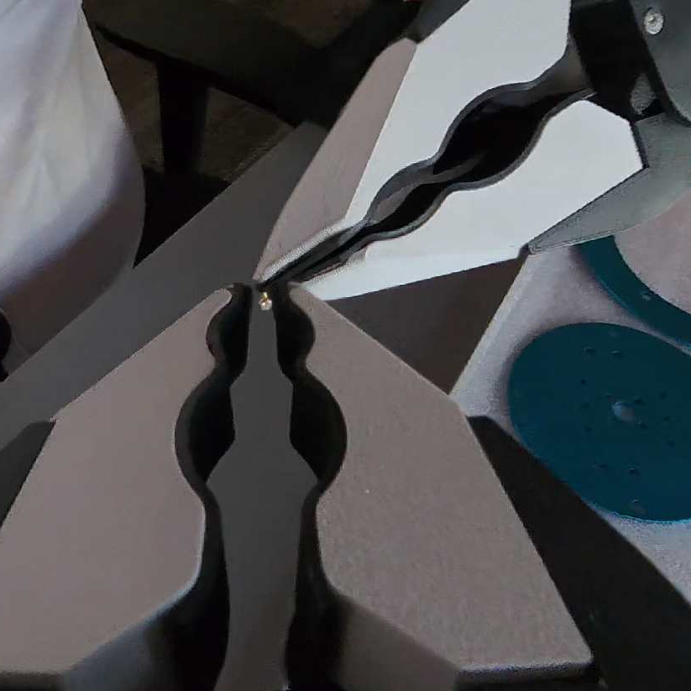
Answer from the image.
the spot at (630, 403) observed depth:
25 centimetres
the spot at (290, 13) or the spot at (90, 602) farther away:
the spot at (290, 13)
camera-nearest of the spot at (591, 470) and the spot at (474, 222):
the spot at (474, 222)
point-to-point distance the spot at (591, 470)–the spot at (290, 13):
170 centimetres
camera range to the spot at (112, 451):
9 centimetres
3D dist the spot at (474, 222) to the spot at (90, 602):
13 centimetres
